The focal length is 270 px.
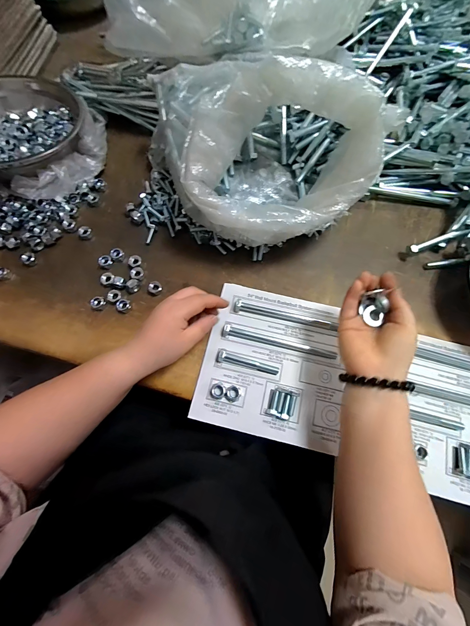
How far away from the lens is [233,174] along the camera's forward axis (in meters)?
0.380

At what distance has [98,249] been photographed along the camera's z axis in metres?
0.426

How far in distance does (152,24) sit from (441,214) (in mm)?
503

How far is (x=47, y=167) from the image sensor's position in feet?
1.349

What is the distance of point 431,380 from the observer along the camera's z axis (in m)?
0.363

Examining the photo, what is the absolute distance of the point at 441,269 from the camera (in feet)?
1.358

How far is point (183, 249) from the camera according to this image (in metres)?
0.422

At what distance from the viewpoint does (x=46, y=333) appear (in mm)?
383

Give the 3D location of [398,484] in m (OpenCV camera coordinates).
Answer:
(0.143, 0.150, 0.239)

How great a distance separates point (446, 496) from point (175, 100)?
584 millimetres

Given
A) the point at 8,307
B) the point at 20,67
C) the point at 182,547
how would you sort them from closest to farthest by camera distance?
the point at 182,547 → the point at 8,307 → the point at 20,67

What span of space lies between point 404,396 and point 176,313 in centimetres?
24.2

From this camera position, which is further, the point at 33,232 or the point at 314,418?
the point at 33,232

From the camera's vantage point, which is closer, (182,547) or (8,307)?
(182,547)

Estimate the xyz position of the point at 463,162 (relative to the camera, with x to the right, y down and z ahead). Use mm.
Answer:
(341, -225, 408)

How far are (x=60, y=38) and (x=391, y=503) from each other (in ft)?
3.119

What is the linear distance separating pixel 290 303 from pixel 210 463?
231 mm

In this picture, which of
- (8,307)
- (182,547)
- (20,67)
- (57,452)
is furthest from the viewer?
(20,67)

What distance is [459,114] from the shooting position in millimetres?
423

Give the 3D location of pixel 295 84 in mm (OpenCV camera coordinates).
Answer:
(62, -235, 282)

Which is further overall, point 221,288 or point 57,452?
point 221,288

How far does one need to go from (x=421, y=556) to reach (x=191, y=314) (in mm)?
291

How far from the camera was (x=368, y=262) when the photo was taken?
41.8 cm
